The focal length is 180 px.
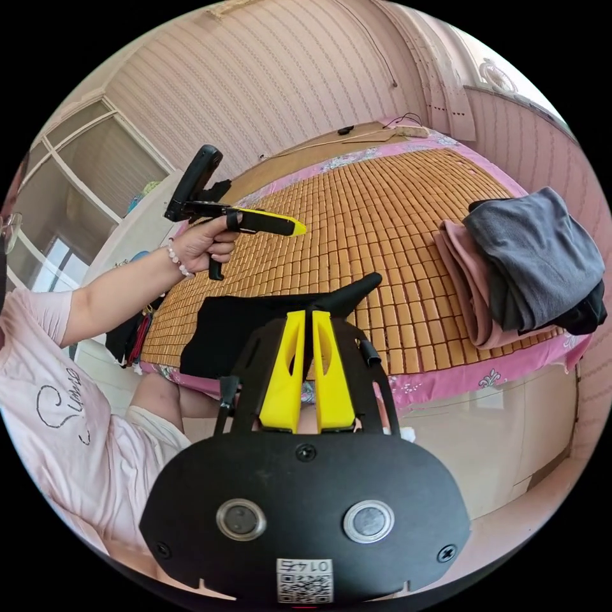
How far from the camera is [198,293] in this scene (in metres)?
0.534

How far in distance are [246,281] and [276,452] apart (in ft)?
1.446

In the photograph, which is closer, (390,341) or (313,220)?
(390,341)

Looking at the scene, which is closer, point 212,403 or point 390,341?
point 390,341

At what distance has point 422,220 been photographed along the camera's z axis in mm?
293

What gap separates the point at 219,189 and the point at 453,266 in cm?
162.4

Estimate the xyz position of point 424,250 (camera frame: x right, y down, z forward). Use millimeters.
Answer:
(208, -109, 265)

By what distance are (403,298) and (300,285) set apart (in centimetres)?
19.4

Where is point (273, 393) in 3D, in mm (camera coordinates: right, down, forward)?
(-14, 32, 67)

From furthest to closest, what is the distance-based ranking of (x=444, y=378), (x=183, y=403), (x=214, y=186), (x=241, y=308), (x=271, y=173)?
1. (x=214, y=186)
2. (x=271, y=173)
3. (x=183, y=403)
4. (x=241, y=308)
5. (x=444, y=378)

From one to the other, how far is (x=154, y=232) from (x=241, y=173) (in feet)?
2.902

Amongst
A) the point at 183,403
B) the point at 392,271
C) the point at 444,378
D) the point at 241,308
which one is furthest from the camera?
the point at 183,403

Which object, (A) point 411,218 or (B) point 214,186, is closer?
(A) point 411,218

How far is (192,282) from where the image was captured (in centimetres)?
60.1

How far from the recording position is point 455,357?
18.3 cm

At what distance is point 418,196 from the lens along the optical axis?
0.325 metres

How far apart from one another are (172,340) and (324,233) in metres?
0.576

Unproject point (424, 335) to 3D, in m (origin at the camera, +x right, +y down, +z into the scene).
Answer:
(0.162, 0.032, 0.215)

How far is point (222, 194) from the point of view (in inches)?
43.54

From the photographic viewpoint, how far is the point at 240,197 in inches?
34.05

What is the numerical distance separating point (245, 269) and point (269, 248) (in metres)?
0.089

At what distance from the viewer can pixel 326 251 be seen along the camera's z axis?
364mm

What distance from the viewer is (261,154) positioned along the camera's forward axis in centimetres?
112.8
